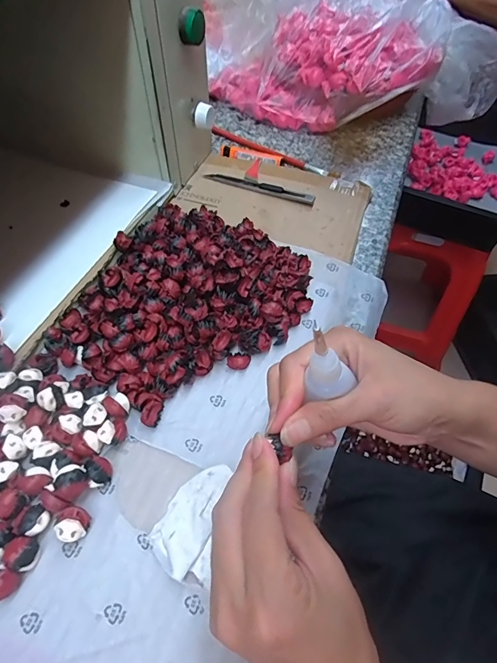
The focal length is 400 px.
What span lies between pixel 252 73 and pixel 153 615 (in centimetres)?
65.2

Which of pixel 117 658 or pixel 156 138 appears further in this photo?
pixel 156 138

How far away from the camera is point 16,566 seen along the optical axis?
0.232 m

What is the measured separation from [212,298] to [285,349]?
76 mm

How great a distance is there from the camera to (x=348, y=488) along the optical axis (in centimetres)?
38.1

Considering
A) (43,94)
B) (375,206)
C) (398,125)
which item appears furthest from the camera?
(398,125)

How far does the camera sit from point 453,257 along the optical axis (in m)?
0.879

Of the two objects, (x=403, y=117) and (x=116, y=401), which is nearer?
(x=116, y=401)

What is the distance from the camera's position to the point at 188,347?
32.1 cm

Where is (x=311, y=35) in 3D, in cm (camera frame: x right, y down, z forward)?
(8.2, -38.2, 51.3)

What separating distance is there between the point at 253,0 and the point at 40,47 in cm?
38.5

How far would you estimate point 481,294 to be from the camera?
1123 mm

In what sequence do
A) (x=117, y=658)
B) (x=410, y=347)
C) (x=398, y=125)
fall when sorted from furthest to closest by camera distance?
(x=410, y=347) > (x=398, y=125) > (x=117, y=658)

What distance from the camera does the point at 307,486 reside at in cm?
28.0

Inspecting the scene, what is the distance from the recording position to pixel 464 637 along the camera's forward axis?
25.3 centimetres

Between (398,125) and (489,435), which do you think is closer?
(489,435)

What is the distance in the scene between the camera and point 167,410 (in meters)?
0.304

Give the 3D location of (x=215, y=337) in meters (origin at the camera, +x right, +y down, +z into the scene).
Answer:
(-0.027, 0.005, 0.321)

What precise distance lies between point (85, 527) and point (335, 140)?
536mm

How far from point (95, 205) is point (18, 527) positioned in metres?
0.305

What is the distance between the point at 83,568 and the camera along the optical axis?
9.59 inches

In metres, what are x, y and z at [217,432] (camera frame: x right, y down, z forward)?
(-0.023, 0.076, 0.297)
